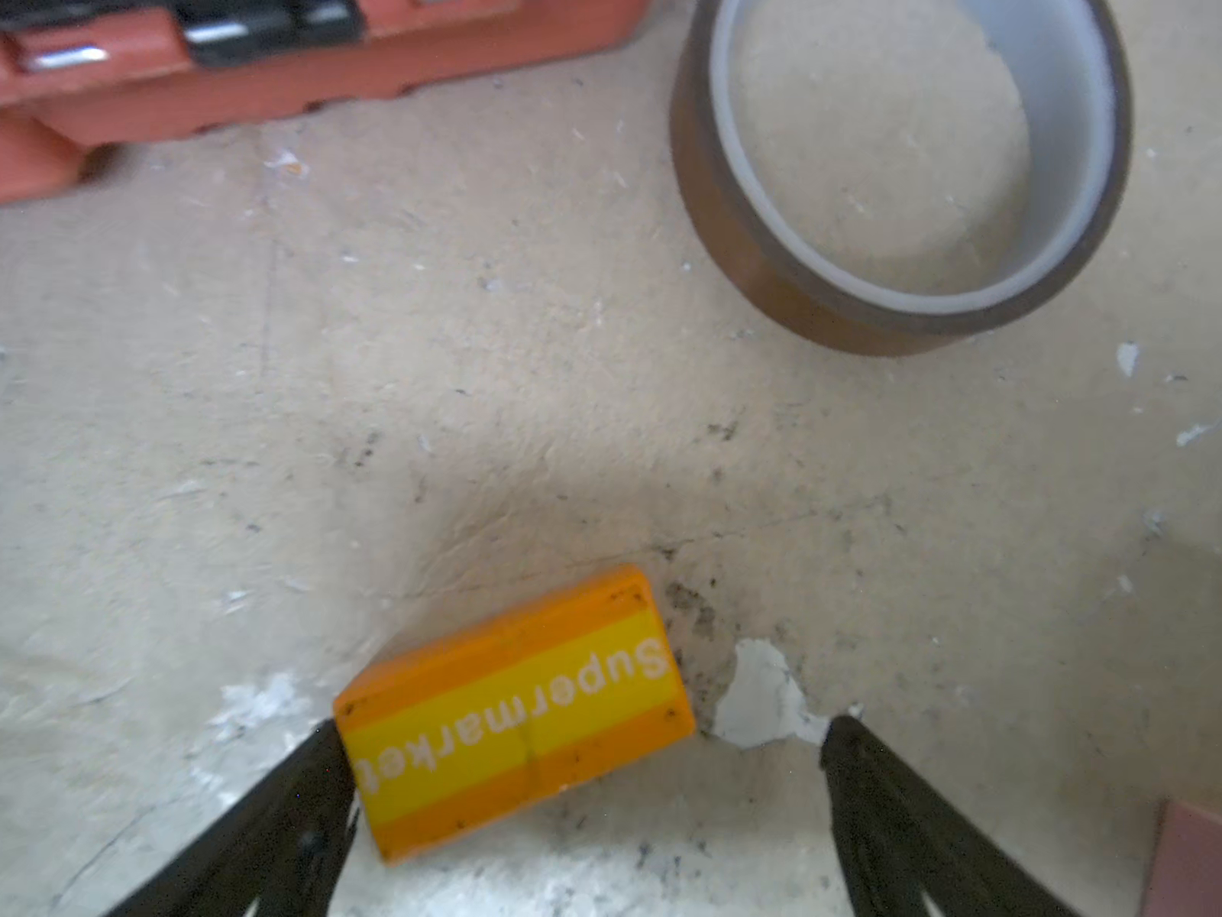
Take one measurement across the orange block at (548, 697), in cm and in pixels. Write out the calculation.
Physical span ≈ 5.5 cm
Edges: (355, 775), (670, 649)
Span in pixels = √((670 − 355)² + (775 − 649)²) = 339 px
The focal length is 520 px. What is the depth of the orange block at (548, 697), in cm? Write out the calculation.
Depth = focal length × physical span / span in pixels = 520 × 5.5 / 339 = 8.4 cm
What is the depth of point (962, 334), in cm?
10.0
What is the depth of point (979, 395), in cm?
11.5
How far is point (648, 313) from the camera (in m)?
0.11
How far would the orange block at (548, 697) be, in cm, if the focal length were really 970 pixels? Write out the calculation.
Depth = focal length × physical span / span in pixels = 970 × 5.5 / 339 = 15.7 cm
